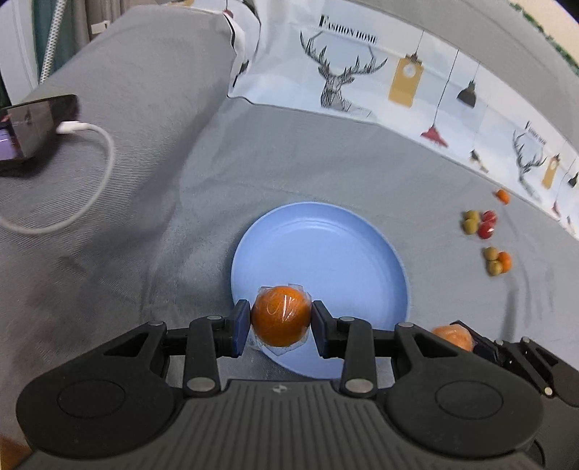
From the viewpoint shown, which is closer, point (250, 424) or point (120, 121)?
point (250, 424)

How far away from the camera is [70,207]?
0.399 feet

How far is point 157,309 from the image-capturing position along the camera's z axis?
0.234 m

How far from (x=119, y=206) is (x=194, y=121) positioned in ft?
0.476

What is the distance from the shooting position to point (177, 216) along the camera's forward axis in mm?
291

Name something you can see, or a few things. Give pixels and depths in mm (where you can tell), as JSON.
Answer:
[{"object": "phone", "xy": [29, 130]}, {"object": "round wrapped orange", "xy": [281, 320], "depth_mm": 128}, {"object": "grey cloth", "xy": [326, 166], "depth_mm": 391}, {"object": "blue plate", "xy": [326, 253], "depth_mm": 307}]

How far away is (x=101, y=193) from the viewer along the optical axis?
141mm

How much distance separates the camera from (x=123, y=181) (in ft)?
0.533

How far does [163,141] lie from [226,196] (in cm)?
12.8

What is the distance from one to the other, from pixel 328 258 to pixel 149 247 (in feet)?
0.633

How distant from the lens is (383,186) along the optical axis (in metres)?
0.397

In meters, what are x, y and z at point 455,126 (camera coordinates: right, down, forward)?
(0.422, -0.280, 0.515)

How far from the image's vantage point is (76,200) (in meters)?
0.125

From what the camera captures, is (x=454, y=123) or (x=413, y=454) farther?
(x=454, y=123)

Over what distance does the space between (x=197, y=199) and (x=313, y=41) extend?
1.369ft

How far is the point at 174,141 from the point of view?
0.226m

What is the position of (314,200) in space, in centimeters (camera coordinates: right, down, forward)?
(4.2, -5.4, 35.3)

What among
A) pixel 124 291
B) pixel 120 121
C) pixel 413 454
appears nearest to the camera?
pixel 413 454
